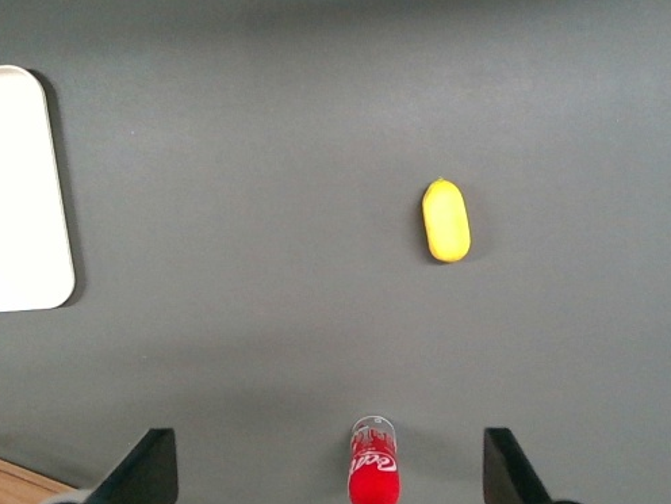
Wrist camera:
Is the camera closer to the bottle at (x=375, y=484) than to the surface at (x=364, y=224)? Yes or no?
Yes.
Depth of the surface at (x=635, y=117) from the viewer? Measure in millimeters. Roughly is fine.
552
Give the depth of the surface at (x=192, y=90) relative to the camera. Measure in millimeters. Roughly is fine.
567
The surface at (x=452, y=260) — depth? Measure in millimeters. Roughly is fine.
550
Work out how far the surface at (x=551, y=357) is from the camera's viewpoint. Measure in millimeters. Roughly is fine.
595
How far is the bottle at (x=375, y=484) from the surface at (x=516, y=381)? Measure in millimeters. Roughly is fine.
217
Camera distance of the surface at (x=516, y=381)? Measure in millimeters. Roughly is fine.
602
